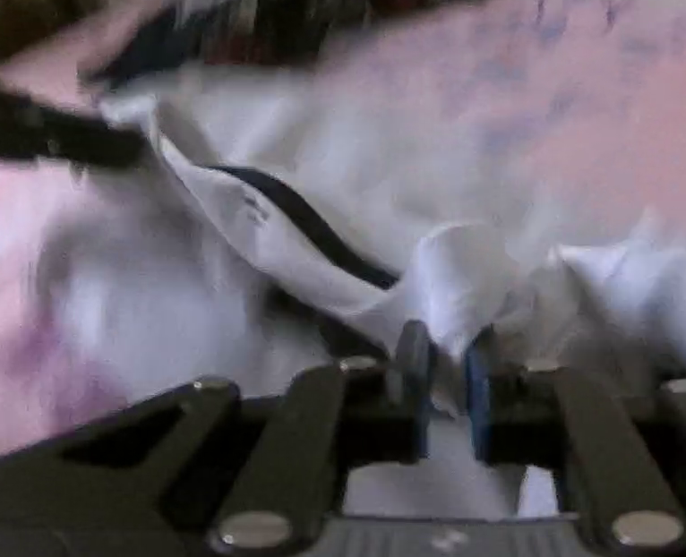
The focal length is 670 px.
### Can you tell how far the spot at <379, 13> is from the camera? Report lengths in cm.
Around 54.8 cm

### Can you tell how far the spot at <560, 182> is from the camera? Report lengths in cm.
Around 34.0 cm

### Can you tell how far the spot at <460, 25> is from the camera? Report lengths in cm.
Around 52.0 cm

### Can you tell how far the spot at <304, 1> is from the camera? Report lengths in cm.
Around 52.9 cm

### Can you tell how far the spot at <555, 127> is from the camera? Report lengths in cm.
Around 38.1 cm

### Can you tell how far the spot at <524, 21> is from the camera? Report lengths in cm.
Around 50.7 cm

